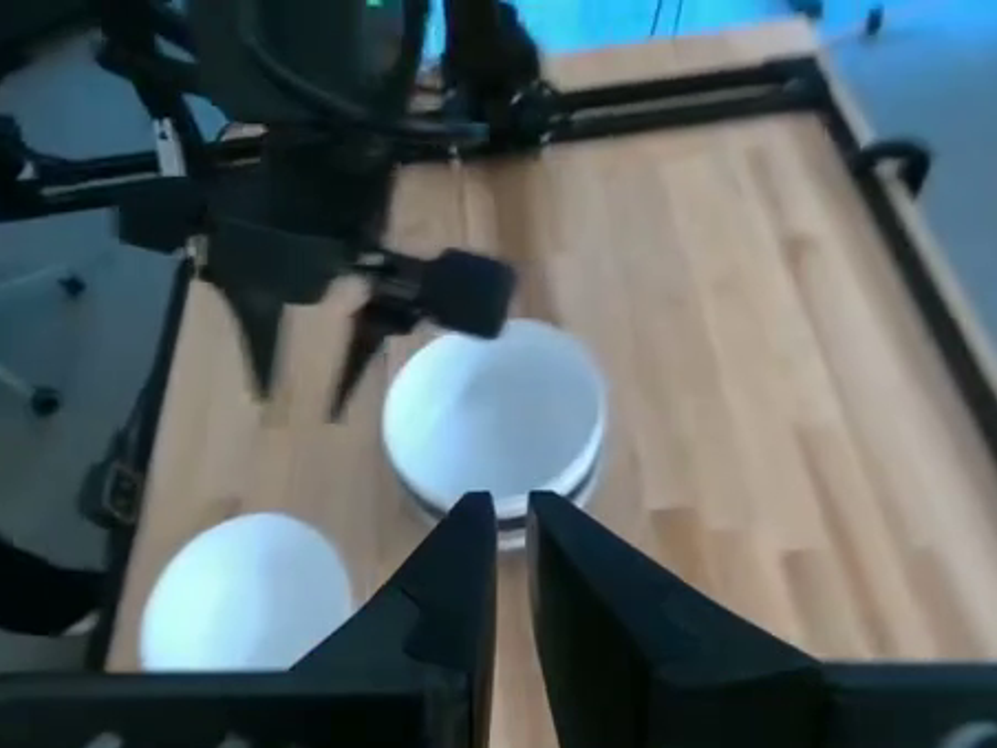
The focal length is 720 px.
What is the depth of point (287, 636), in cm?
56.5
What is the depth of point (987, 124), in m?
2.041
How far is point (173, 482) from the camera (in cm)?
67.0
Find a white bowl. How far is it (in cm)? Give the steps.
Pixel: (252, 596)
Opposite edges: (153, 592), (349, 592)
Size in pixels = 349 - 153 = 196 px
Real size ≈ 15.1 cm
Depth = focal length * real size / size in pixels = 720 * 15.1 / 196 = 55.5 cm
